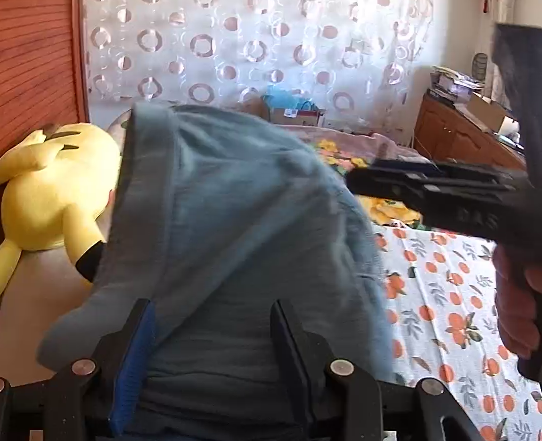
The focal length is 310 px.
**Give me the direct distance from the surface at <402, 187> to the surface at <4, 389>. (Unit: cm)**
Roughly 20.8 centimeters

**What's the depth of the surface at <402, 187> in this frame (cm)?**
Roughly 18.2 centimeters

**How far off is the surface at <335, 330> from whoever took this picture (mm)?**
Roughly 124 millimeters

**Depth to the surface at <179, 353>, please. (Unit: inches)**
Roughly 4.1 inches

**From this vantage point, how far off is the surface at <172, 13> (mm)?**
Roughly 1482 millimeters

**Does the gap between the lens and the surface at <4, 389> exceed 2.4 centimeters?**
Yes

